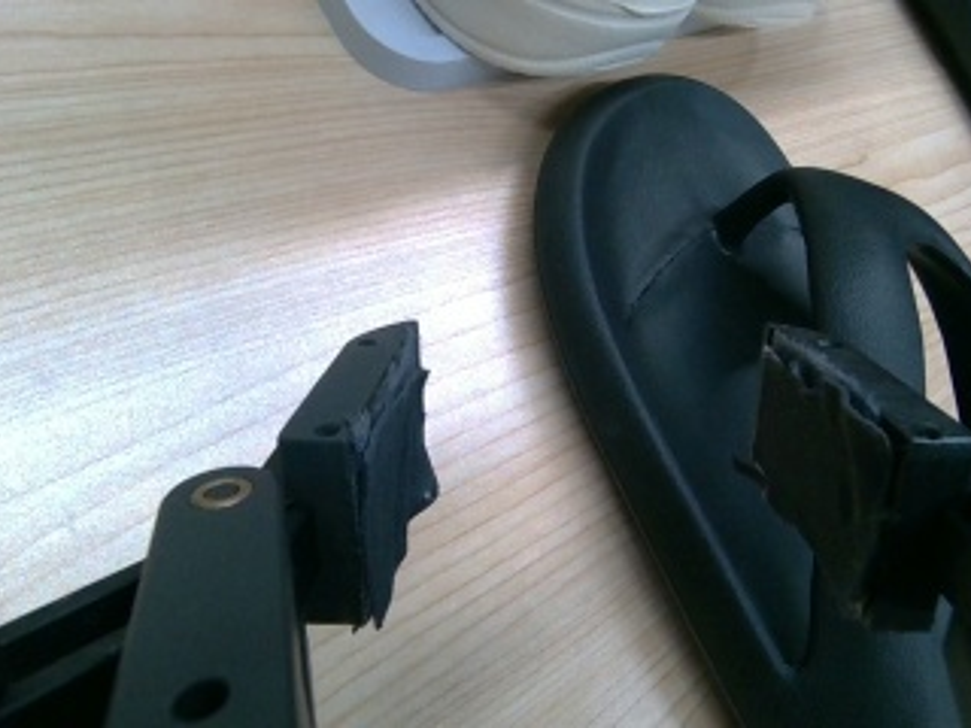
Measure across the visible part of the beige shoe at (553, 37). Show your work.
Real size: about 6.3 cm
Edge pixels: (450, 37), (669, 37)
Size in the image = 669 - 450 = 219 px
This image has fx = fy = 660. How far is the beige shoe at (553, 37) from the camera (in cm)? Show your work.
Depth = focal length * real size / size in the image = 660 * 6.3 / 219 = 19.0 cm
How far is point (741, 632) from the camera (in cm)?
15.4
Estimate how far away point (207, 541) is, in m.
0.062
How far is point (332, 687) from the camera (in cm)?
13.6
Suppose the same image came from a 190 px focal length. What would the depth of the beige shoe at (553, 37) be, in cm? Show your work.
Depth = focal length * real size / size in the image = 190 * 6.3 / 219 = 5.5 cm
